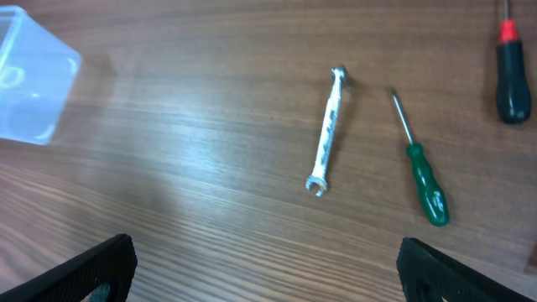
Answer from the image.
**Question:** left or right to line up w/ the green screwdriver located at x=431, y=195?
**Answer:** The answer is right.

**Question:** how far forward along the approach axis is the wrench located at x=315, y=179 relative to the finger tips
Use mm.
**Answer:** 162 millimeters from the fingertips.

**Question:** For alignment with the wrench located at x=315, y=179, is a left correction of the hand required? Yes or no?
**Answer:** no

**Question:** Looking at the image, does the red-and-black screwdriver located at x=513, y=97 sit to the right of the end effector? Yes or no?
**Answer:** yes

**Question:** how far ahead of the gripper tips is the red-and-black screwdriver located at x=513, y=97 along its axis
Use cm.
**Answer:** 15.4 centimeters along the approach axis.

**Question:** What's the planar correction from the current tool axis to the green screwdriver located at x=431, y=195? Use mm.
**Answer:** Go 139 millimeters to the right and 58 millimeters down.

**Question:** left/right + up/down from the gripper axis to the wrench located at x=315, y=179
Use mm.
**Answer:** To line the gripper up with the wrench located at x=315, y=179 in its own frame, it should move 48 millimeters to the right and 68 millimeters down.

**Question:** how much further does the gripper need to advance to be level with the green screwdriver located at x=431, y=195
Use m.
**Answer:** 0.120 meters or so.

